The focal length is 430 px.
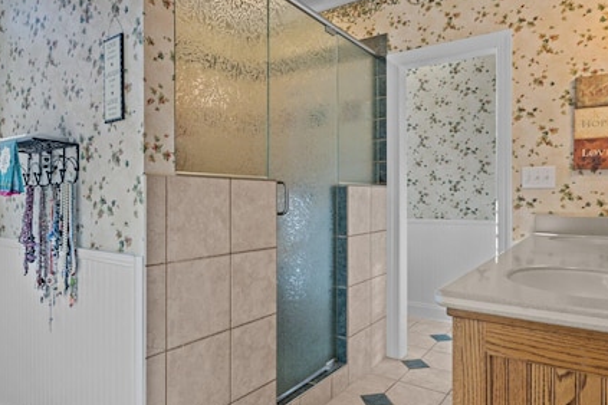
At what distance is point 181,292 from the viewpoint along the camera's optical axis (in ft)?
5.01

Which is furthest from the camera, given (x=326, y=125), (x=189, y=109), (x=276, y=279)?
(x=326, y=125)

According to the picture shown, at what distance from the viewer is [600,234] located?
2005 millimetres

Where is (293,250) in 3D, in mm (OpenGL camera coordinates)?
(-51, -242, -2187)

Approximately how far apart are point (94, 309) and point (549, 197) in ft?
7.23

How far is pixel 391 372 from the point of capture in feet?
8.89

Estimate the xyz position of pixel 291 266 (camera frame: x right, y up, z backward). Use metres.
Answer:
(-0.06, -0.32, -2.17)

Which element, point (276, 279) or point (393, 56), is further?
point (393, 56)

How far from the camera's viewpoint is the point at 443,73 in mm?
3765

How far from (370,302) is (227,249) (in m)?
1.35

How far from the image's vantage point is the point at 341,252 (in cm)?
254

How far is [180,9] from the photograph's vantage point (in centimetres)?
157

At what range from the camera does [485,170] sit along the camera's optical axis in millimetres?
3610

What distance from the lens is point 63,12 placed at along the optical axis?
1.71 meters

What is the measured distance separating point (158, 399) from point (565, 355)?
3.98ft

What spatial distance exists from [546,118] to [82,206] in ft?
7.42

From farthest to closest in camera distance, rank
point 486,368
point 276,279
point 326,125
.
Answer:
1. point 326,125
2. point 276,279
3. point 486,368

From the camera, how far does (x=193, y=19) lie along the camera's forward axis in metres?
1.62

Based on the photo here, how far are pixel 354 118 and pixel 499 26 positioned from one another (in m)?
0.97

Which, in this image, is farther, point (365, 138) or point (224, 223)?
point (365, 138)

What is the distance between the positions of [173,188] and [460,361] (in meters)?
1.03

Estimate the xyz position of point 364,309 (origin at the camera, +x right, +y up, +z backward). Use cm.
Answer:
(37, -66, -269)
